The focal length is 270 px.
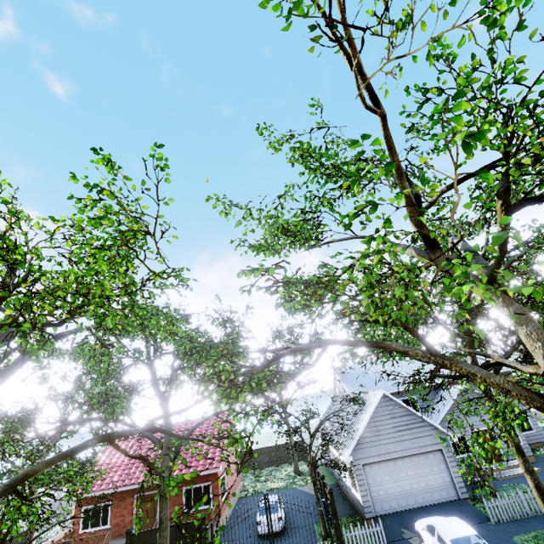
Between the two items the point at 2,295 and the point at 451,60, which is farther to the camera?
the point at 2,295

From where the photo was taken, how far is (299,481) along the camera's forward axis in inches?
1000

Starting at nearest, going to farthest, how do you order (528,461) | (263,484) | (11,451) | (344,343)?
(344,343), (11,451), (528,461), (263,484)

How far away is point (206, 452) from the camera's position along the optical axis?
18.0 ft

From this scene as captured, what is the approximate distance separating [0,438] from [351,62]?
20.2 meters

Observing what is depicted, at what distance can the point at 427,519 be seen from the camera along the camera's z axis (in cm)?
1314

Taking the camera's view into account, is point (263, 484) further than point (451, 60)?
Yes

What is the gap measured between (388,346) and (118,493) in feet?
75.8

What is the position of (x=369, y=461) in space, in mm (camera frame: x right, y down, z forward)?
(5854, 11375, 16359)

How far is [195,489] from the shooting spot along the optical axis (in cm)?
1911

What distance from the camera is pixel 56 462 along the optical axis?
632cm

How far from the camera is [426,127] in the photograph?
20.0 ft

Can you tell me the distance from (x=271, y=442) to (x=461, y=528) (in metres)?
56.6

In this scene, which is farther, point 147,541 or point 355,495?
point 355,495

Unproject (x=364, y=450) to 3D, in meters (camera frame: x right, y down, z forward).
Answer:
(5.64, 10.88, 16.62)

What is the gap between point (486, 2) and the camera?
4098 millimetres

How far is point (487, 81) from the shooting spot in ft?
13.9

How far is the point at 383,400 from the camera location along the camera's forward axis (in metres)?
17.8

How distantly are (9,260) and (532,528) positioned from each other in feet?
74.5

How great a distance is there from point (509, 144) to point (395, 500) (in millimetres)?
19034

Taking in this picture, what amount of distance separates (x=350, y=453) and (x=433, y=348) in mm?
14021

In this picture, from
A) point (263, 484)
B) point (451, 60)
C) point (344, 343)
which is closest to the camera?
point (451, 60)

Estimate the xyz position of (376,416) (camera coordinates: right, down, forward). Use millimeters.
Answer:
(6712, 9212, 17391)
